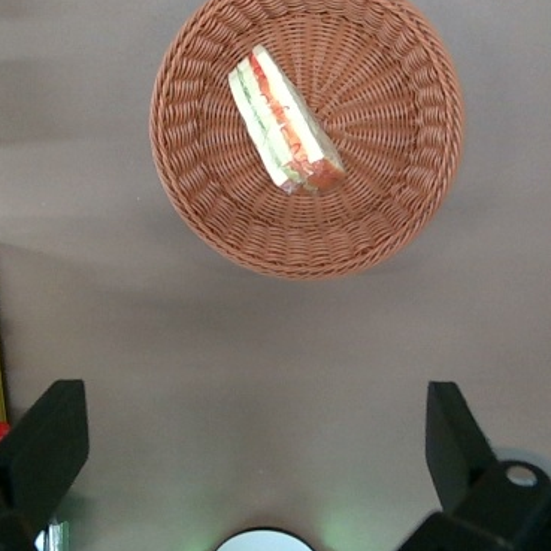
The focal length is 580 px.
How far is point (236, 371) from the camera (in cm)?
66.1
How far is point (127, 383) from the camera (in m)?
0.669
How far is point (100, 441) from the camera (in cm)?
68.8
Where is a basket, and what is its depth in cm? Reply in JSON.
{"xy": [368, 63], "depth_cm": 56.6}
